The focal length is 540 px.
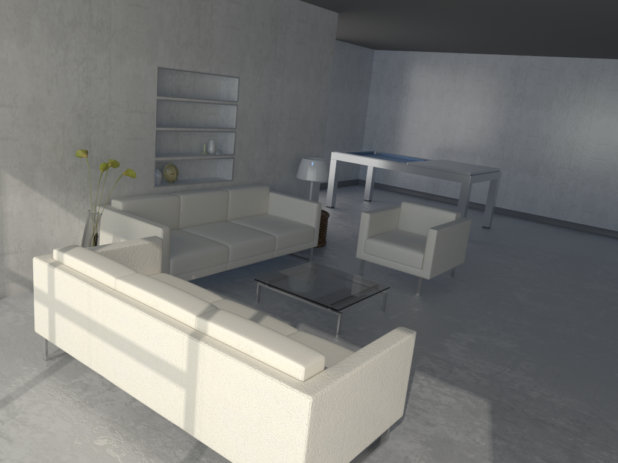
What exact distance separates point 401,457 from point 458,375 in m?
0.97

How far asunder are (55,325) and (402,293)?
280 cm

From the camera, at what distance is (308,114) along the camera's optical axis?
599 centimetres

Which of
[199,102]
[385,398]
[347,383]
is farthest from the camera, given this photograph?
[199,102]

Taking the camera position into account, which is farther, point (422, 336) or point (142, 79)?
point (142, 79)

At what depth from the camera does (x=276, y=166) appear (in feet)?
18.9

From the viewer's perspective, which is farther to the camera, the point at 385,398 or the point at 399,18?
the point at 399,18

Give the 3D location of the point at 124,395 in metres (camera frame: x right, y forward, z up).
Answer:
(-0.94, 2.73, -0.84)

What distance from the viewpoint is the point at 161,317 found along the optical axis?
2.29 metres

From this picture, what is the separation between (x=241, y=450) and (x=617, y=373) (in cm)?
274

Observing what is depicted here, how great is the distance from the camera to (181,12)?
4.37m

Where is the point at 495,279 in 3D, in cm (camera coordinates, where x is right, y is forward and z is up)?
(184, 529, -47)

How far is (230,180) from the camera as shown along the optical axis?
525cm

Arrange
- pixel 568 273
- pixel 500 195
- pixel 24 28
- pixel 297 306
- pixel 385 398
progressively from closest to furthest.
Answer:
pixel 385 398 → pixel 24 28 → pixel 297 306 → pixel 568 273 → pixel 500 195

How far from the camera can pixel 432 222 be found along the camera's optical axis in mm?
5096

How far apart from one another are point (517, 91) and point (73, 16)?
680 centimetres

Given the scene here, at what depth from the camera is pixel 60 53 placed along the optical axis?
367 cm

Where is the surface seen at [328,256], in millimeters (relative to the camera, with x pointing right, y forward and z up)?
(201, 5482, -257)

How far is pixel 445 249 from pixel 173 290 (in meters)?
2.93

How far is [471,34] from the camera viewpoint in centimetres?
660

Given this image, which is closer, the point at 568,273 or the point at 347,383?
the point at 347,383

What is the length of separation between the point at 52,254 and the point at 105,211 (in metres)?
1.17

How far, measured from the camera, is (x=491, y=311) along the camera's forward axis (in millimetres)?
4410
